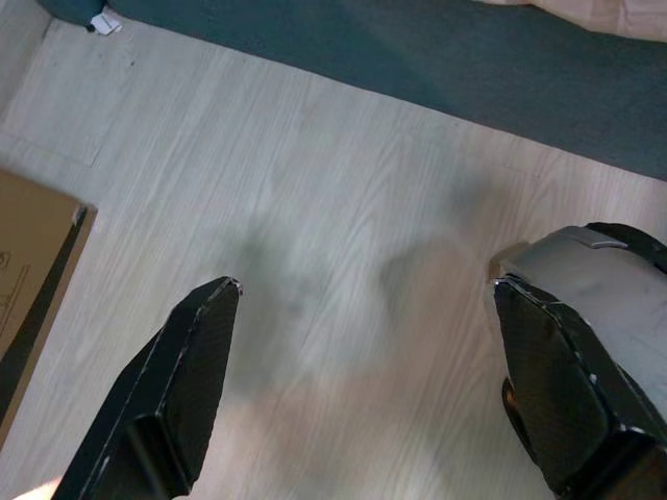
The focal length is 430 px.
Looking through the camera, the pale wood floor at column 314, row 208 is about 48.6 centimeters away.
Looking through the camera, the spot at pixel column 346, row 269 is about 46.4 centimeters away.
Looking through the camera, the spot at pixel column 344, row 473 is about 40.8 centimeters away.
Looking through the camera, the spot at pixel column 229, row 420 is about 43.7 centimeters away.
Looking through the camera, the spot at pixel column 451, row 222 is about 45.9 centimeters away.
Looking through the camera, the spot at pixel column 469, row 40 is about 37.6 centimeters away.
